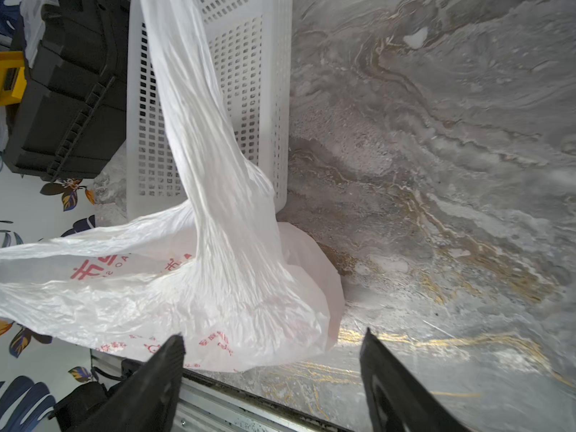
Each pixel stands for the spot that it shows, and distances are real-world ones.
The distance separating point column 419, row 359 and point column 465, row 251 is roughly four inches.
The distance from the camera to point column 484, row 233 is nine inches.
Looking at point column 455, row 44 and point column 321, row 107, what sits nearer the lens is point column 455, row 44.
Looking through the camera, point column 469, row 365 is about ten inches away.
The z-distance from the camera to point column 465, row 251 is ten inches.
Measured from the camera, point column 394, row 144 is eleven inches away.
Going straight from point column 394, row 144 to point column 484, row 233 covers five inches.
